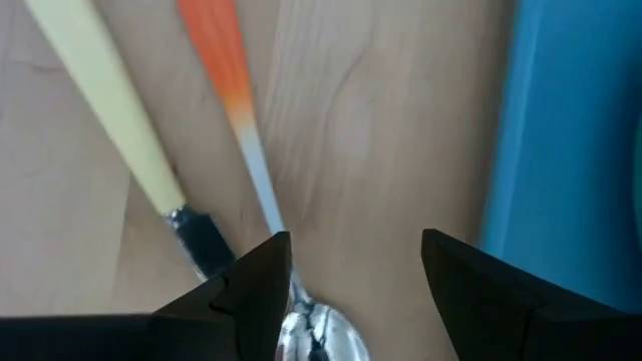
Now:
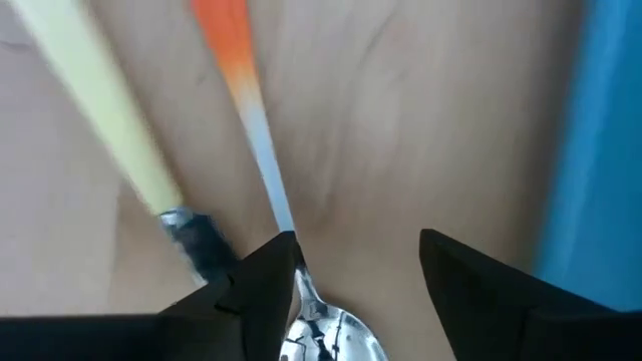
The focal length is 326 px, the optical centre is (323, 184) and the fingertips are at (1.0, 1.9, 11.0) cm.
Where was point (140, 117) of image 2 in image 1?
[151, 132]
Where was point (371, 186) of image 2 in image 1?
[348, 193]
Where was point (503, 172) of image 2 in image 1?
[452, 183]
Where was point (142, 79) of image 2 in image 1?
[152, 98]
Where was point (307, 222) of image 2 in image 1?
[294, 224]
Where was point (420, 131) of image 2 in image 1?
[387, 149]
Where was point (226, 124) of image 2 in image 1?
[223, 139]
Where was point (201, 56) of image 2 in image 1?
[202, 83]
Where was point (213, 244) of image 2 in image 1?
[213, 240]
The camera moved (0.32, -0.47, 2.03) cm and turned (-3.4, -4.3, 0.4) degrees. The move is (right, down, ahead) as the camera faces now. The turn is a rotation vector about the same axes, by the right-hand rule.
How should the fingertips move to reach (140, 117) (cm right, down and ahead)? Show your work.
Match in image 1: (151, 132)
Lens distortion: small
With the camera's turn undone = (151, 132) rotated by (3.4, 4.3, -0.4) degrees = (179, 115)
Disparity in x = 179 − 140 = 39 px
Pixels from centre = 179 − 323 = -144 px
Depth = (focal length × move right − pixels from centre × move ahead) / disparity = (326 × 0.32 − (-144) × 2.03) / 39 = (104.32 − (-292.32)) / 39 = 396.64 / 39 = 10.2 cm
Right of the camera = (x − centre x) × depth / focal length = (140 − 323) × 10.2 / 326 = -5.7 cm
Down from the camera = (y − centre y) × depth / focal length = (117 − 184) × 10.2 / 326 = -2.1 cm
From the fingertips = (right, down, depth) − fingertips = (-5.7, -2.1, 10.2) − (1.0, 1.9, 11.0) = (-6.7, -4.0, -0.8) cm
Would closing now pinch that exact spot? no
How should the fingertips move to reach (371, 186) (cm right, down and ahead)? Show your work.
Match in image 1: (348, 193)
Lens distortion: small, but the shift is too small to rely on once the turn is undone
Estimated depth ≈ 11.1 cm
Right of the camera = (x − centre x) × depth / focal length = (371 − 323) × 11.1 / 326 = 1.6 cm
Down from the camera = (y − centre y) × depth / focal length = (186 − 184) × 11.1 / 326 = 0.1 cm
From the fingertips = (right, down, depth) − fingertips = (1.6, 0.1, 11.1) − (1.0, 1.9, 11.0) = (0.6, -1.8, 0.1) cm
Would closing now pinch that exact spot? maybe
